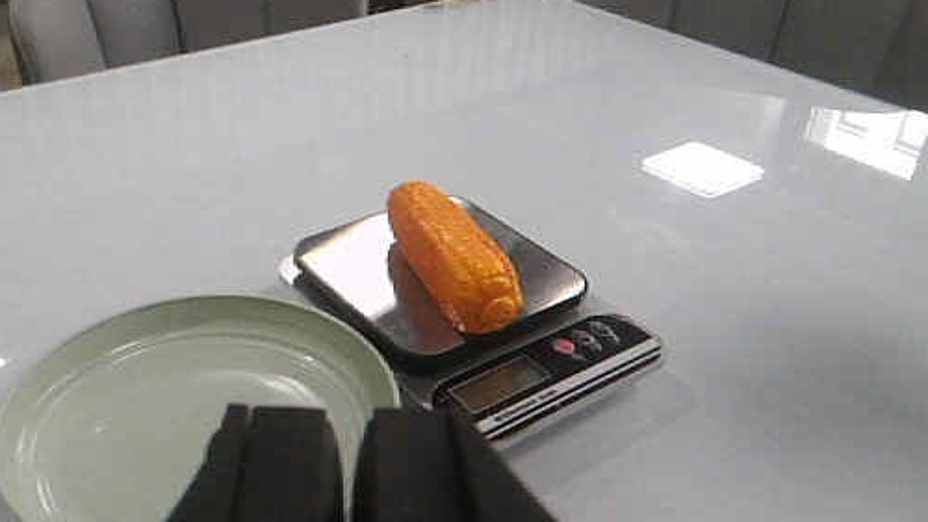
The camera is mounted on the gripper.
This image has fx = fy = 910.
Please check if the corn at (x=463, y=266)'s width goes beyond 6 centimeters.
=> no
